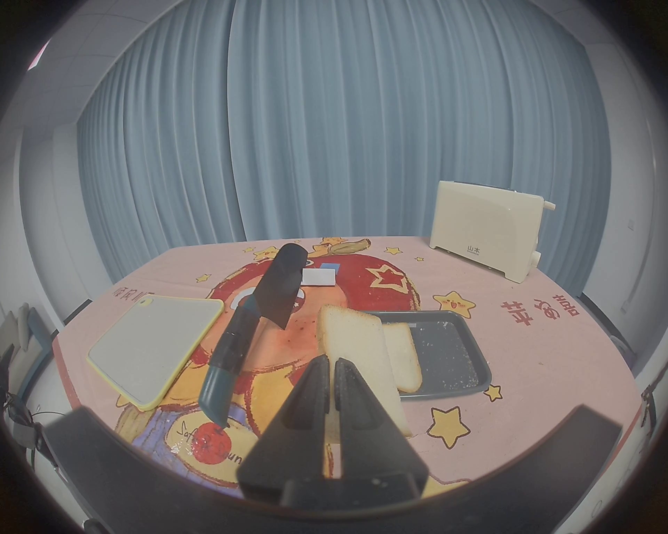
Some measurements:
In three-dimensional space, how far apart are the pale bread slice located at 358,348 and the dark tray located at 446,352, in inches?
about 5.1 inches
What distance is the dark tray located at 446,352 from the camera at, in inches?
about 6.3 inches
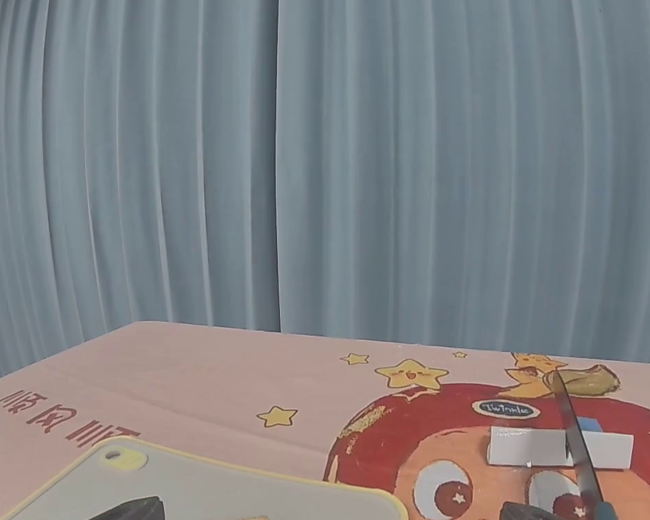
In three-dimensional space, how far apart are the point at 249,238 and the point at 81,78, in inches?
about 43.9 inches
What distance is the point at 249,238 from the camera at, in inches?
about 42.0 inches
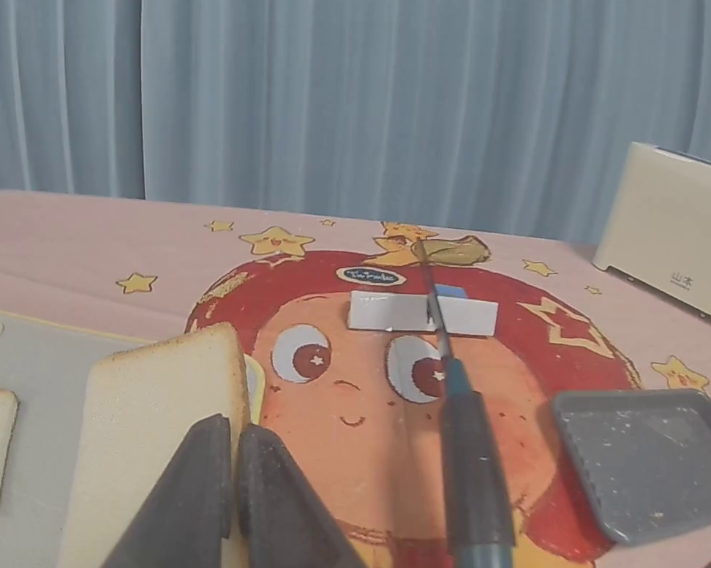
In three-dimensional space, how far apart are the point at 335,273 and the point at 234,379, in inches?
about 11.0 inches
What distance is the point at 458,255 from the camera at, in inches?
about 18.0 inches
